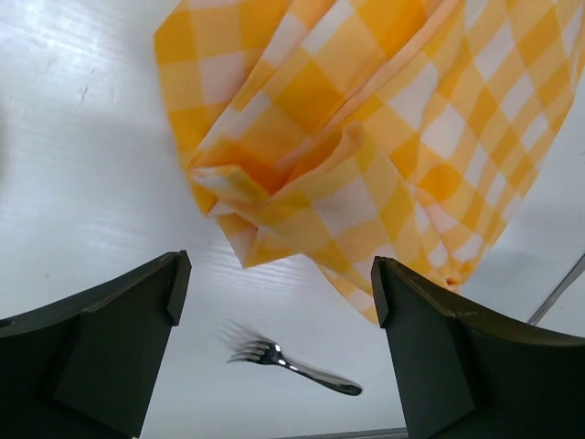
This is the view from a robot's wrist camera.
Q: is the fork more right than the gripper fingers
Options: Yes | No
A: No
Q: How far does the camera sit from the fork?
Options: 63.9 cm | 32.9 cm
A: 32.9 cm
